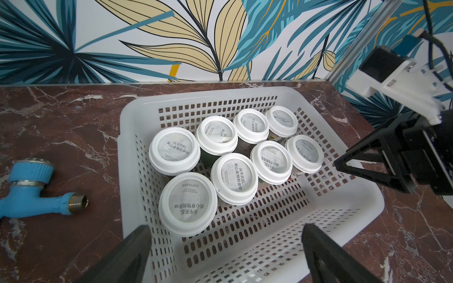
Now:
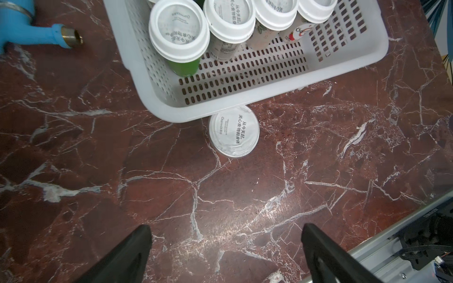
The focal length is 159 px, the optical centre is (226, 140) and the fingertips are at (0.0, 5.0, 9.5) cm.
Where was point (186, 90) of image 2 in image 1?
[189, 247]
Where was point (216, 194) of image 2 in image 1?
out of view
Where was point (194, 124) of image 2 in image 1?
out of view
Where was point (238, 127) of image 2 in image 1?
out of view
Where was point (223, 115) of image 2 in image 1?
out of view
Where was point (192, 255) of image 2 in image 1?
out of view
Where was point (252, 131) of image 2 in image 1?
out of view
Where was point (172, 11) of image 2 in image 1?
[182, 183]
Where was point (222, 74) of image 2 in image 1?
[227, 221]
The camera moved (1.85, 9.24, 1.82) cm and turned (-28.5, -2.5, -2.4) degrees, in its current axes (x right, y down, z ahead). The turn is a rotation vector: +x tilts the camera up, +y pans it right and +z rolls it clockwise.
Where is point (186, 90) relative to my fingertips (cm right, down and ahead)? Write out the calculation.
In image 1: (189, 247)
Lens distortion: small, but non-square pixels can throw off triangulation
Estimated depth ≈ 25.9 cm
Right of the camera ≈ -6.4 cm
Down from the camera ≈ -7.6 cm
Offset = (right, down, depth) − fingertips = (-6.4, -7.6, 25.9) − (0.0, 5.0, 9.5) = (-6.4, -12.6, 16.4) cm
Between the fingers? no
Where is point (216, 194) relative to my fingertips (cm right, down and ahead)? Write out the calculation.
In image 1: out of view, so can't triangulate
Estimated depth ≈ 25.5 cm
Right of the camera ≈ -1.5 cm
Down from the camera ≈ 8.2 cm
Offset = (right, down, depth) − fingertips = (-1.5, 8.2, 25.5) − (0.0, 5.0, 9.5) = (-1.5, 3.2, 16.0) cm
Between the fingers? no
